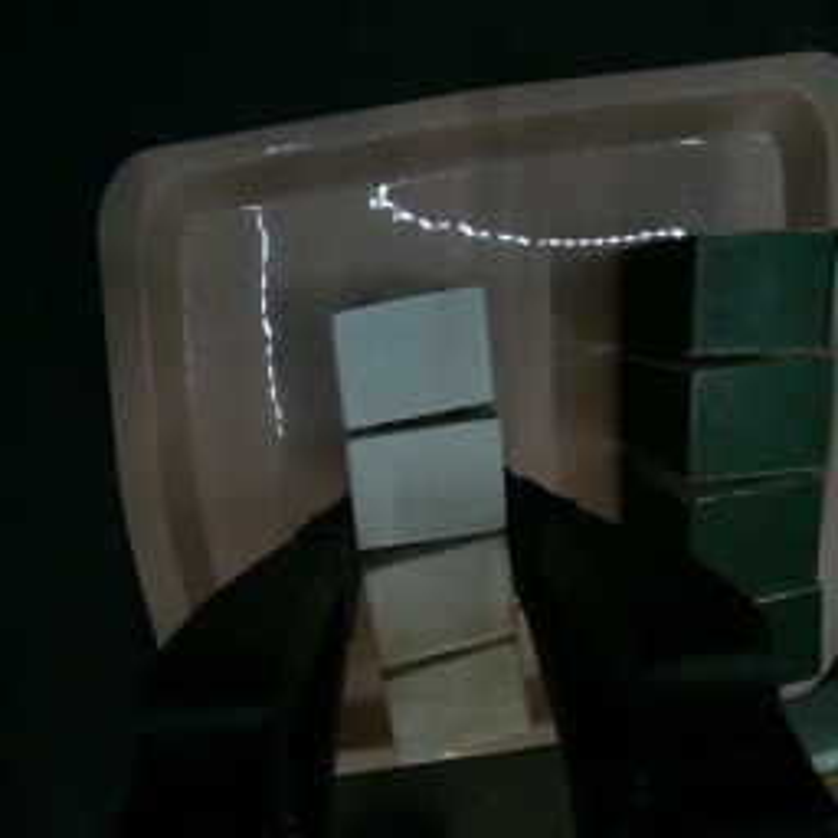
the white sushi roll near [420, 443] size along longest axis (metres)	0.034
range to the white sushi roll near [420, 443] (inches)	4.5
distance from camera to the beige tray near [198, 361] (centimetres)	14.8
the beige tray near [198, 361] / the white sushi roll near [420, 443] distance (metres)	0.075
